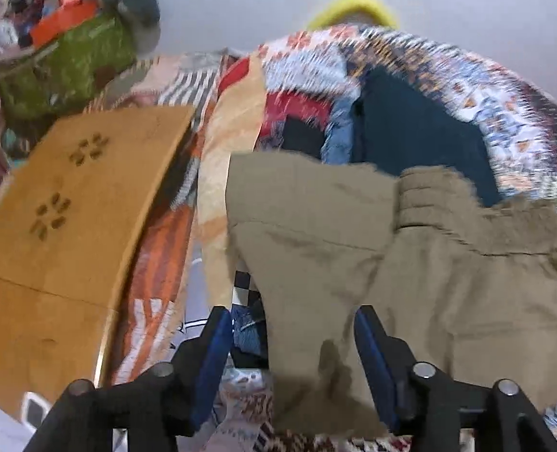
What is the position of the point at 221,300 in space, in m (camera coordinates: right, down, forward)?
(-0.047, 0.060, 0.235)

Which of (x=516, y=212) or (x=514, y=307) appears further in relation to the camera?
(x=516, y=212)

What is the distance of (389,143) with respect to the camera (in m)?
0.24

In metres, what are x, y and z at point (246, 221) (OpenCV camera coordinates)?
(-0.019, -0.003, 0.171)

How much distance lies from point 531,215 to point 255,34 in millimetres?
1247

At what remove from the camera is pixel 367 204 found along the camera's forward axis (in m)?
0.19

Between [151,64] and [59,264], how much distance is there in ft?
1.92

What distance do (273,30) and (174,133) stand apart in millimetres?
954

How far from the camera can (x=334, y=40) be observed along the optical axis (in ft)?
1.33

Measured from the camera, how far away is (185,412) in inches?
2.47

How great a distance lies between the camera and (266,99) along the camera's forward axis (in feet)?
1.17

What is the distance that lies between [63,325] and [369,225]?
0.30 m

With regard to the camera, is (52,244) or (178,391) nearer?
(178,391)

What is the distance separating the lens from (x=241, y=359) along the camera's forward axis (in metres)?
0.19

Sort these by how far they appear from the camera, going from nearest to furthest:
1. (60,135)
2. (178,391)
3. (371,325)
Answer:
(178,391)
(371,325)
(60,135)

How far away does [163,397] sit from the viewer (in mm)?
64

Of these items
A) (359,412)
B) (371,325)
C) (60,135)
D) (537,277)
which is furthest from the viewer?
(60,135)

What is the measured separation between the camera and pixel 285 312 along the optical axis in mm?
147

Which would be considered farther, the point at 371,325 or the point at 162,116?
the point at 162,116

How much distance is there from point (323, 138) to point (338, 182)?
0.12m

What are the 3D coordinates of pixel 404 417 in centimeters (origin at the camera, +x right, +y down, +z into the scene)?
(3.2, 4.9, 5.8)

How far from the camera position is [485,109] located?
0.38 metres

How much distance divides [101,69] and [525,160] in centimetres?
104.7
